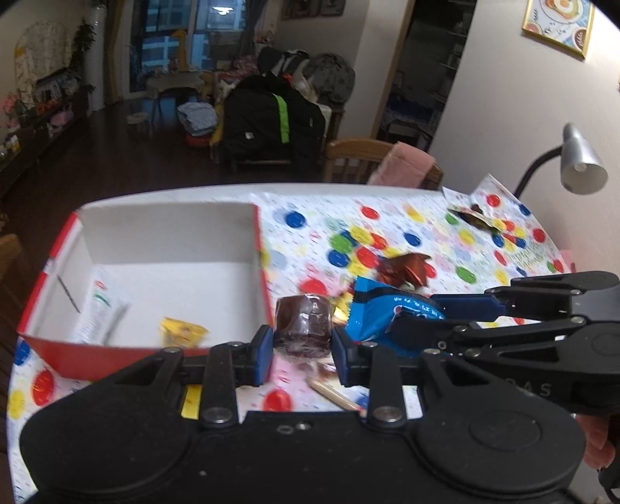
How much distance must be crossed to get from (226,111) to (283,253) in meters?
1.540

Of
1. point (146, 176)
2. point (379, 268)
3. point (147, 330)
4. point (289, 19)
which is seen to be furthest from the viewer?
point (289, 19)

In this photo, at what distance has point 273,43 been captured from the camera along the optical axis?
3.425 meters

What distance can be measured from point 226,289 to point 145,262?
5.51 inches

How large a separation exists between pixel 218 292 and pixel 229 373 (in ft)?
1.068

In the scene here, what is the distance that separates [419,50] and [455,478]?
424.4cm

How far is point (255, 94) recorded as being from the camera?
5.309 ft

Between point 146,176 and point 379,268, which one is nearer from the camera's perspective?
point 379,268

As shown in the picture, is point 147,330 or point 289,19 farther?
point 289,19

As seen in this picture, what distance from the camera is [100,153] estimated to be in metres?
2.065

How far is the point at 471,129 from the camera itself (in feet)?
3.140

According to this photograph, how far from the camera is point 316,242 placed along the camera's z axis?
1.652ft

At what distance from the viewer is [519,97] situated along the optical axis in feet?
2.282

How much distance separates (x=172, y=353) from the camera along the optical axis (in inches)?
3.56

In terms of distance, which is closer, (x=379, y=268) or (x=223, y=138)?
(x=379, y=268)

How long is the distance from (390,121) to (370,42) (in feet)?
5.211

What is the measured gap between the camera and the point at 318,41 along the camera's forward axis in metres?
2.146

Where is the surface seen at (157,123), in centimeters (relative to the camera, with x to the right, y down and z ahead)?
(-163.2, -156.7, 263.7)

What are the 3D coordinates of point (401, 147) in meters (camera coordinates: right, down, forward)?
(0.335, -0.402, 0.905)

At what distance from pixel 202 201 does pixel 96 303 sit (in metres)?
0.188

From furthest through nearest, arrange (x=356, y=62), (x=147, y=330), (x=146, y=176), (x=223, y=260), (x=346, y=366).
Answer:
(x=146, y=176) > (x=356, y=62) > (x=223, y=260) > (x=147, y=330) > (x=346, y=366)

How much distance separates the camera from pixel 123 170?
74.32 inches

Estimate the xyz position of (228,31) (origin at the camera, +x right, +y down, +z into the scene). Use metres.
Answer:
(-1.148, -3.534, 3.216)
